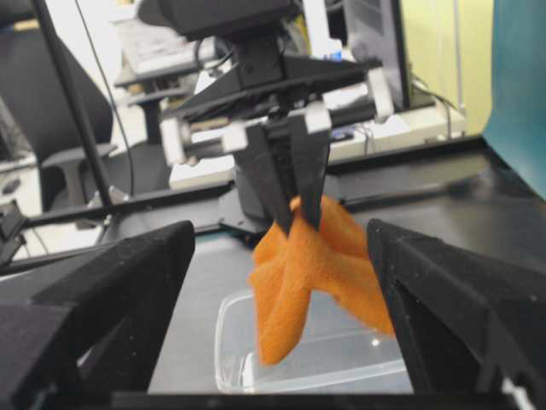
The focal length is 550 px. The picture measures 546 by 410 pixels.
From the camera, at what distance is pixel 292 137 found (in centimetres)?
31.0

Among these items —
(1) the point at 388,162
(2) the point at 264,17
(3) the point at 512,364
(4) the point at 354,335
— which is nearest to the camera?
(3) the point at 512,364

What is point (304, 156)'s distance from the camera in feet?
1.013

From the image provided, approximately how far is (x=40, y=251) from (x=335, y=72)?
0.850 m

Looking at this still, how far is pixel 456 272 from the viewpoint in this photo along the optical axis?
0.106 metres

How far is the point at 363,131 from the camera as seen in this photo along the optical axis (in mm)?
1170

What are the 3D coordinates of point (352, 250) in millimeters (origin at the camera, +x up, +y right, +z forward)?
(-22, 49, 327)

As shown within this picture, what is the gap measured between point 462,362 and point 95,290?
7.6cm

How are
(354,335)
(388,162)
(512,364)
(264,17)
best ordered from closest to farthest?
(512,364) < (264,17) < (354,335) < (388,162)

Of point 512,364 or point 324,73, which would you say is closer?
point 512,364

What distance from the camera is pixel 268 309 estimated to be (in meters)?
0.314

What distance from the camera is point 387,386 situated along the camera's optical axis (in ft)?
1.546

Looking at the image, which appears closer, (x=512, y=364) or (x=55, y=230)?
(x=512, y=364)

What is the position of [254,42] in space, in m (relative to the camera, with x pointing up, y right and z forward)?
(0.100, -0.009, 0.324)

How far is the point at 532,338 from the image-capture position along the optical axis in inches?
3.14

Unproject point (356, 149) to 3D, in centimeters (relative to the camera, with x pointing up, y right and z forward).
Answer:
(12.9, 17.8, 113.8)

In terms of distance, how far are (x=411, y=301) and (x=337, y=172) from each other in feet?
2.587

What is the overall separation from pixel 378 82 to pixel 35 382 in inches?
10.33

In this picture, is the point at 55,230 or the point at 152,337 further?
the point at 55,230

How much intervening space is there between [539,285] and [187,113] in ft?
0.862

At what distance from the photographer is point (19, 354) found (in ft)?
0.258

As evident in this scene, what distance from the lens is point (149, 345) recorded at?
134mm

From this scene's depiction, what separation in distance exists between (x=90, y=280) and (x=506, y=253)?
666mm
